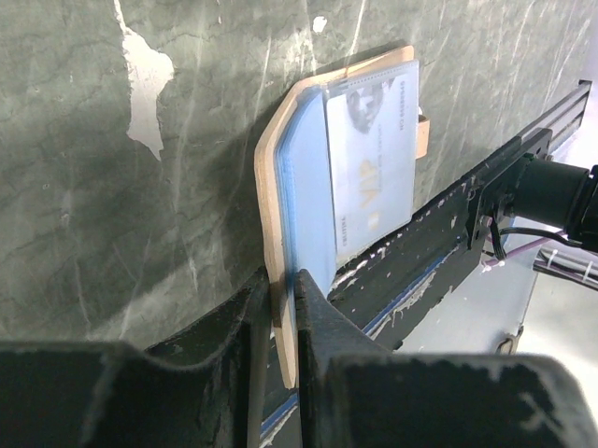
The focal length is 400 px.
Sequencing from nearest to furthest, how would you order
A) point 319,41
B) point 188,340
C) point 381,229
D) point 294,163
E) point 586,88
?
point 188,340 → point 294,163 → point 319,41 → point 381,229 → point 586,88

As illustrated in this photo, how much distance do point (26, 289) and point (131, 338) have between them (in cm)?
4.4

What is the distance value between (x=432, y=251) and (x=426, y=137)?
121 mm

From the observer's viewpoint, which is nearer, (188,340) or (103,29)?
(188,340)

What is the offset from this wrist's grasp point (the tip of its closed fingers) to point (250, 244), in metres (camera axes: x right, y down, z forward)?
(-0.015, -0.009, 0.033)

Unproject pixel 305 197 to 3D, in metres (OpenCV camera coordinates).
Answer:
(0.002, -0.010, 0.158)

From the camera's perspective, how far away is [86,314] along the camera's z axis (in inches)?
5.31

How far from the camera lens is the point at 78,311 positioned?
0.435 feet

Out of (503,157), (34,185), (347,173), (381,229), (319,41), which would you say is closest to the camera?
(34,185)

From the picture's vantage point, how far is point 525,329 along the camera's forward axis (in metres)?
0.984

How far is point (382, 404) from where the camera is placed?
31 millimetres

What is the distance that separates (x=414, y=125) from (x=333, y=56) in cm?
6.3

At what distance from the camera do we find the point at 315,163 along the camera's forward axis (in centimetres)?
17.0

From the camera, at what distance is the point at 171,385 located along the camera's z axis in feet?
0.142

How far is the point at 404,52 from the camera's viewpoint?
0.214m

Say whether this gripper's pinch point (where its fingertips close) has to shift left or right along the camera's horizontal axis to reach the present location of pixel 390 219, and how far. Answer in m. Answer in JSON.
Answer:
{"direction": "right", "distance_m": 0.060}

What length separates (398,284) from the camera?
1.015 ft

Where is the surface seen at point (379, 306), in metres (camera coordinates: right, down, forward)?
(0.060, 0.061, 0.297)

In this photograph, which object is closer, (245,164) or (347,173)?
(245,164)

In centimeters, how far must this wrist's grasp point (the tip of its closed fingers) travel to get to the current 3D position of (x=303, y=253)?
1.3

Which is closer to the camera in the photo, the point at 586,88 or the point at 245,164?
the point at 245,164

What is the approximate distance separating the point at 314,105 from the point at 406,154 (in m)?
0.080

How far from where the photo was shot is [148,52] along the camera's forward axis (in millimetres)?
123

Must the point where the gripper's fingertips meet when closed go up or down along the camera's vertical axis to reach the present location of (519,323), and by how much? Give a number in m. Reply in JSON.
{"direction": "down", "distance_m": 0.185}

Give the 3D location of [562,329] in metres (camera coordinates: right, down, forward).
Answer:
(0.623, 0.249, 0.944)
